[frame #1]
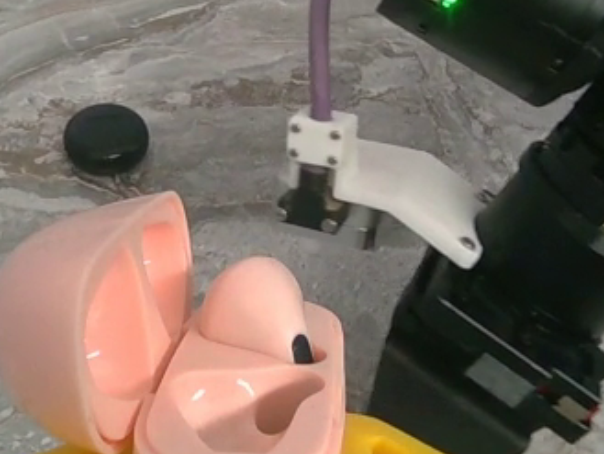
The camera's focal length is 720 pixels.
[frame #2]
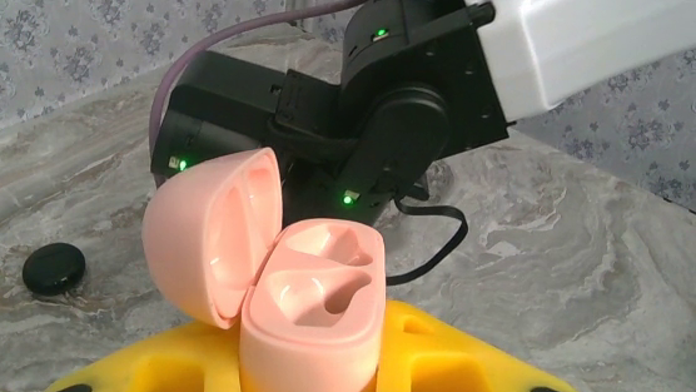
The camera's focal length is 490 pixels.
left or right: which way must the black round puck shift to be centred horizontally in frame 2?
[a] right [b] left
a
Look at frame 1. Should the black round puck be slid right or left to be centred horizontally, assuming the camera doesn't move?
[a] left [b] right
b
